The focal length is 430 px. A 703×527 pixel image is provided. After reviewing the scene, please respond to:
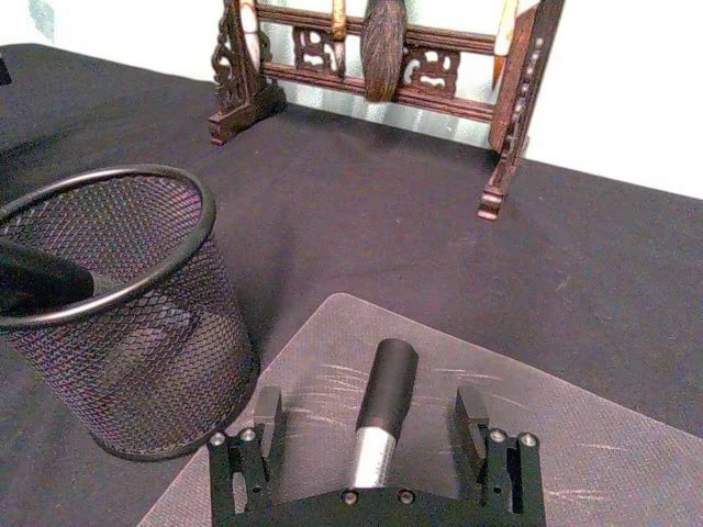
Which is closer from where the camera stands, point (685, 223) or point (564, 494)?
point (564, 494)

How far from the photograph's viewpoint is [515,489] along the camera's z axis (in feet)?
0.41

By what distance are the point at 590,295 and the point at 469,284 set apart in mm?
70

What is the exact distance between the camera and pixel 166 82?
51.8 cm

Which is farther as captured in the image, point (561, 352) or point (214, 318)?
point (561, 352)

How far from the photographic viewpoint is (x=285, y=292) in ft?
0.85

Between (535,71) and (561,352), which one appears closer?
(561,352)

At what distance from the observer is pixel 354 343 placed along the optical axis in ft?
0.75

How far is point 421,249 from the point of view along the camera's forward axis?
11.20 inches

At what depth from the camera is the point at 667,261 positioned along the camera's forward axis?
272 millimetres

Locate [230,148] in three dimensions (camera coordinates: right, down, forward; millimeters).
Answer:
(-108, -105, 392)

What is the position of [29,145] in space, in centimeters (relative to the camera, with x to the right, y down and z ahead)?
(-30.2, -11.2, 40.5)

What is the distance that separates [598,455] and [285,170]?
0.948 ft

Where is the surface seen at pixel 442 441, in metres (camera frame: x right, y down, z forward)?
(0.041, 0.078, 0.189)

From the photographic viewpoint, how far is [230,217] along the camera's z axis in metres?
0.32

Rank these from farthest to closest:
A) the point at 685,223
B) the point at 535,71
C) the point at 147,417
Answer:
the point at 685,223, the point at 535,71, the point at 147,417

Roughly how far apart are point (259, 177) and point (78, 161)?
0.17 meters

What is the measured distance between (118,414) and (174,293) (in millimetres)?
57

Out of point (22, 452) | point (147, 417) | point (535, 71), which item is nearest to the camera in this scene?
point (147, 417)

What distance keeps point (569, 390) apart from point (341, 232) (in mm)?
167

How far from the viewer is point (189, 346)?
0.532 feet

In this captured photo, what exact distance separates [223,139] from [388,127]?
0.16 m

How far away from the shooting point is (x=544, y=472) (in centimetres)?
17.9
